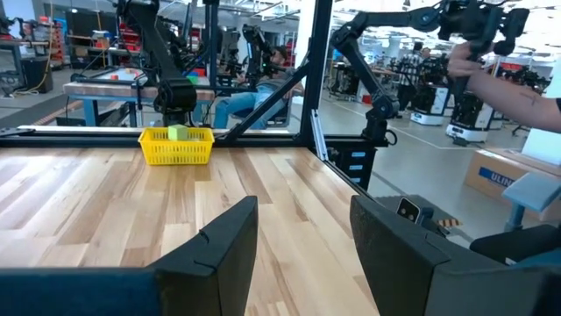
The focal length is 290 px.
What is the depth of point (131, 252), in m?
0.35
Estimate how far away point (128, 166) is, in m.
0.59
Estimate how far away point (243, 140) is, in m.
0.78
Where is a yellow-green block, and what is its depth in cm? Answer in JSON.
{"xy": [178, 132], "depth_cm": 62.9}
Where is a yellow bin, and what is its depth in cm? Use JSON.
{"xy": [164, 152], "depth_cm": 59.9}
